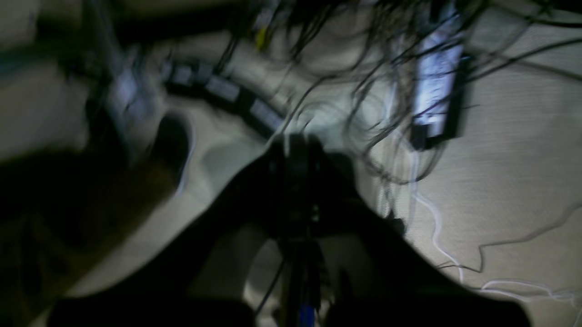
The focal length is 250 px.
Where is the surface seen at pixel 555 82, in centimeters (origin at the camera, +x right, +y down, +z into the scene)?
(30.5, -9.9, 28.4)

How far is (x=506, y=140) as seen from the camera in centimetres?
32.0

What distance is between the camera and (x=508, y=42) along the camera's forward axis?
10.90 inches

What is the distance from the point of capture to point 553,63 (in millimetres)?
278

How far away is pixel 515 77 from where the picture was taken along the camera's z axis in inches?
11.40

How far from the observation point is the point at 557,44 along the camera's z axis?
0.27 meters

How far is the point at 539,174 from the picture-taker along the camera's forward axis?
1.079 ft

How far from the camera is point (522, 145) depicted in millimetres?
319

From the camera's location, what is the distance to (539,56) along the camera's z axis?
0.911ft

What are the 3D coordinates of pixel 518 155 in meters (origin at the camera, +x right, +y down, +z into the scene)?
(0.296, -0.014, 0.325)

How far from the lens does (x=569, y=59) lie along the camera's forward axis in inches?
10.76
